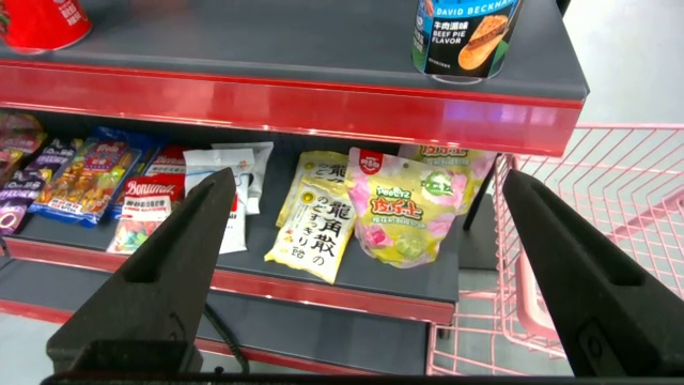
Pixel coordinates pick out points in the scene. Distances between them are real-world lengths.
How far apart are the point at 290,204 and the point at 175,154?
0.303m

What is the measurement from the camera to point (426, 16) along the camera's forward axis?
219 mm

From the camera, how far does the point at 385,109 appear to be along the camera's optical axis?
25.3 centimetres

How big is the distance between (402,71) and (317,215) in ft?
1.415

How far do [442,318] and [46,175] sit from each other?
2.781ft

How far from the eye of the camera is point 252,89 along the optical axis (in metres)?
0.260

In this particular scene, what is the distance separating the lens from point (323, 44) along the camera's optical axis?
27.8 cm

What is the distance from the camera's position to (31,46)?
287 millimetres

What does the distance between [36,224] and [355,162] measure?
656 millimetres

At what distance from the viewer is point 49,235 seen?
2.246 feet

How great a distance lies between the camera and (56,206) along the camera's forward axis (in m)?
0.688

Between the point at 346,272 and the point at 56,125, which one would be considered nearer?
the point at 346,272

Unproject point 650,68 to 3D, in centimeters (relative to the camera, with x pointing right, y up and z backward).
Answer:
(100.0, 40.2, -114.2)

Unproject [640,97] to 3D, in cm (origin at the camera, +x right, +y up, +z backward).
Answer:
(99.0, 31.6, -116.6)

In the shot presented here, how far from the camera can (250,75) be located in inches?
10.19

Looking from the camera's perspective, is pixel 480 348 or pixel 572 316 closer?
pixel 572 316

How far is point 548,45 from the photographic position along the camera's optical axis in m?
0.265

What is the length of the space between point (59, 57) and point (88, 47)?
22 mm

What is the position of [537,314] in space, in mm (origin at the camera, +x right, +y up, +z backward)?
(189, -117, -341)

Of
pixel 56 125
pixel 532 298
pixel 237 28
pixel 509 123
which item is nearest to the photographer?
pixel 509 123

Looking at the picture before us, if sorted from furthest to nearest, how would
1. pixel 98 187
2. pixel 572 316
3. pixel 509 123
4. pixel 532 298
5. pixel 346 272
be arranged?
pixel 98 187
pixel 346 272
pixel 532 298
pixel 509 123
pixel 572 316

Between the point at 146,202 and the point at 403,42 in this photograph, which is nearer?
the point at 403,42

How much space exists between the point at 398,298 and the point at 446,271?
0.097 meters
